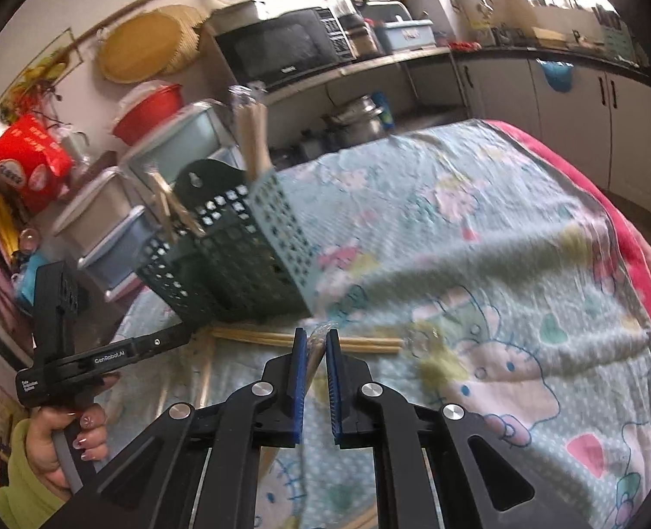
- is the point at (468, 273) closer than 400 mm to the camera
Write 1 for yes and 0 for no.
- 1
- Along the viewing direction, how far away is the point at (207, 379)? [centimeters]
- About 22.2 cm from the camera.
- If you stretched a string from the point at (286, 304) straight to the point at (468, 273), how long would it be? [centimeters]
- About 16.3 cm.
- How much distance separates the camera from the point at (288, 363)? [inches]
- The camera is 3.6 in from the point at (288, 363).
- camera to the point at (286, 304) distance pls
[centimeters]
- Around 24.5 cm.
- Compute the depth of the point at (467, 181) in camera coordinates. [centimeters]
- Somewhere near 30.2 cm.
